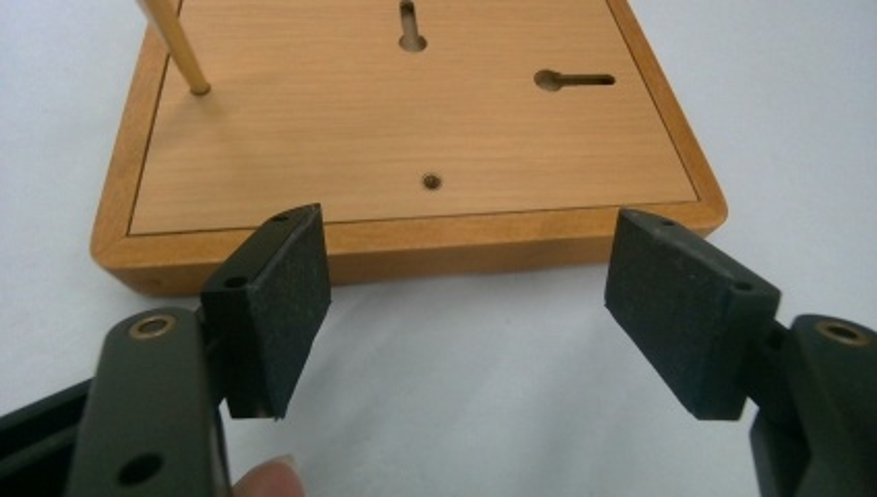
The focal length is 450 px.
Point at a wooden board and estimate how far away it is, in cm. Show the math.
Position in the image: (340, 117)
Edge pixels: (116, 147), (696, 147)
Size in the image = 696 - 116 = 580 px
Real size ≈ 17.3 cm
Depth = focal length · real size / size in the image = 450 · 17.3 / 580 = 13.4 cm
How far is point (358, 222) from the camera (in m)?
0.119
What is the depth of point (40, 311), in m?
0.118
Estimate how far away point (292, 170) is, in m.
0.125
